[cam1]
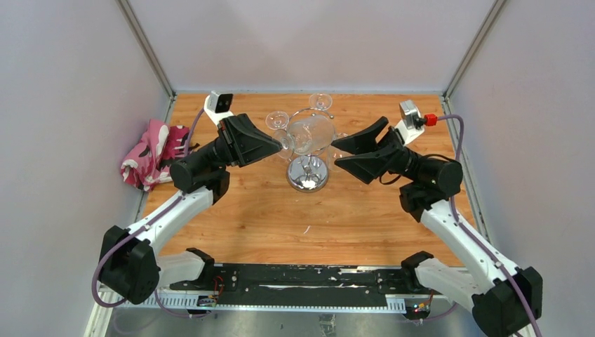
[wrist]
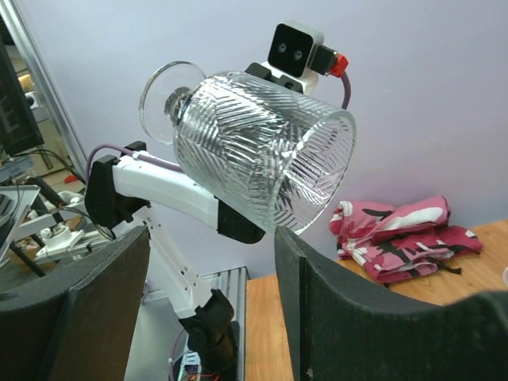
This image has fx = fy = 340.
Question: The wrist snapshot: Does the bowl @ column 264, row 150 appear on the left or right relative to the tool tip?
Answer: Relative to my fingers, the bowl @ column 264, row 150 is on my right.

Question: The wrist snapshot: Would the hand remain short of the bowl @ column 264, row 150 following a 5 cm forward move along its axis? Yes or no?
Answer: No

